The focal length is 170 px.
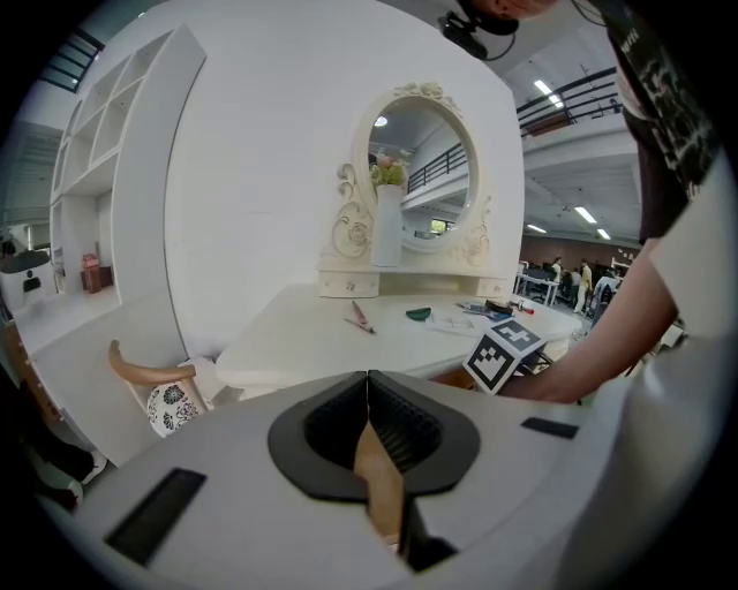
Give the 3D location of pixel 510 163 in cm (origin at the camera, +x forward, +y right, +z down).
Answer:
(59.8, 70.8, -64.3)

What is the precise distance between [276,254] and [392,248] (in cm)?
37.9

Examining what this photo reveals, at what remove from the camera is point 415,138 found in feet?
1.698

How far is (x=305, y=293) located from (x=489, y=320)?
1.672 feet

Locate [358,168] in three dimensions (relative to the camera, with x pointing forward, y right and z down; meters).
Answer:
(0.484, -0.031, -0.391)

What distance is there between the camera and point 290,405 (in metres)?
0.067

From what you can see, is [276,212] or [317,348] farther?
[276,212]

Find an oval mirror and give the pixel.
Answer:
(415, 184)

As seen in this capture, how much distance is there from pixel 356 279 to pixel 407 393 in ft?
1.351

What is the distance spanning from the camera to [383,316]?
0.384 meters

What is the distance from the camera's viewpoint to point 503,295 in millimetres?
608

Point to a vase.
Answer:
(384, 226)

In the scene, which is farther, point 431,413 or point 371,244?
point 371,244

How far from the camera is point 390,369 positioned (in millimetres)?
223

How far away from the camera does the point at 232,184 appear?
0.443 meters

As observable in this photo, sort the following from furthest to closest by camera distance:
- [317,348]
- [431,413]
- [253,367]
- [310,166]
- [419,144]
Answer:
[419,144], [310,166], [317,348], [253,367], [431,413]

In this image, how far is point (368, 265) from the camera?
1.679 feet

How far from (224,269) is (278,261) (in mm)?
216

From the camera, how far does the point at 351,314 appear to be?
383 mm
